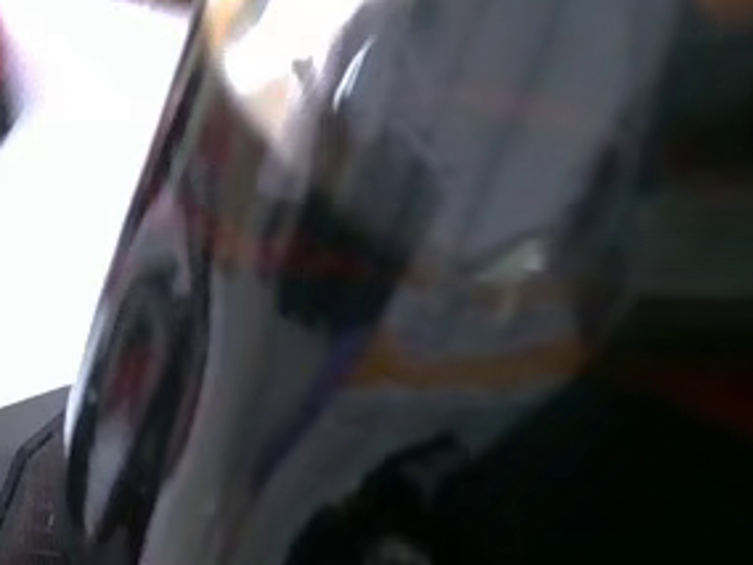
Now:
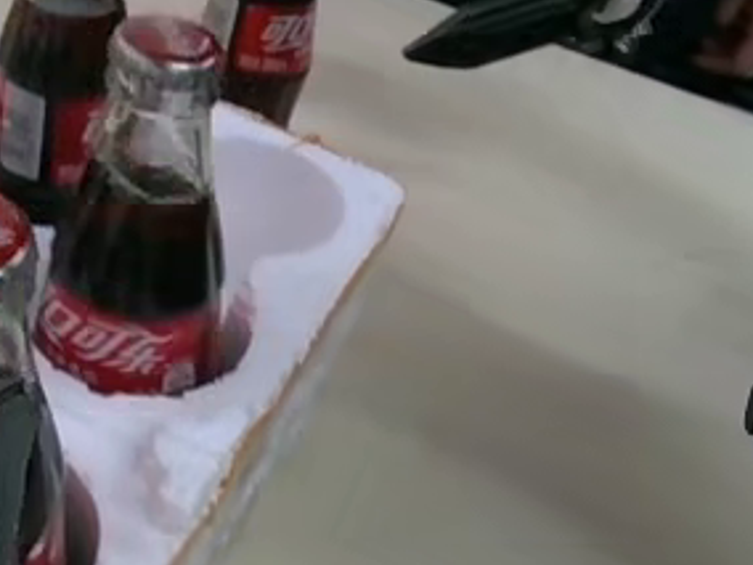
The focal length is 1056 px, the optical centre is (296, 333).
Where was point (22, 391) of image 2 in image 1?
on the gripper
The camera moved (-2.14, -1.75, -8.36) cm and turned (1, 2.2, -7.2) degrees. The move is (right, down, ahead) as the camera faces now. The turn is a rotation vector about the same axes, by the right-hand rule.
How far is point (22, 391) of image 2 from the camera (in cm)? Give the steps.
Same point in image 1: it moves with the camera, so can't triangulate
Depth ≈ 9.7 cm
